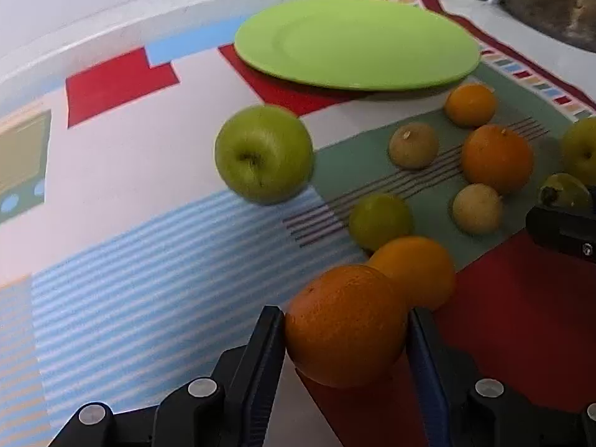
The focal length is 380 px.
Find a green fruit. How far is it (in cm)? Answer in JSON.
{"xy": [381, 219], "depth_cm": 16.5}
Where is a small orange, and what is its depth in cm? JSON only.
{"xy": [496, 157], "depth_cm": 19.0}
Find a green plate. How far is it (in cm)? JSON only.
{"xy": [334, 41], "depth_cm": 32.8}
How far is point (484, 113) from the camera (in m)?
0.238
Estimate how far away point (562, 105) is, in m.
0.291
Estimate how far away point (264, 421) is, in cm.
7.8
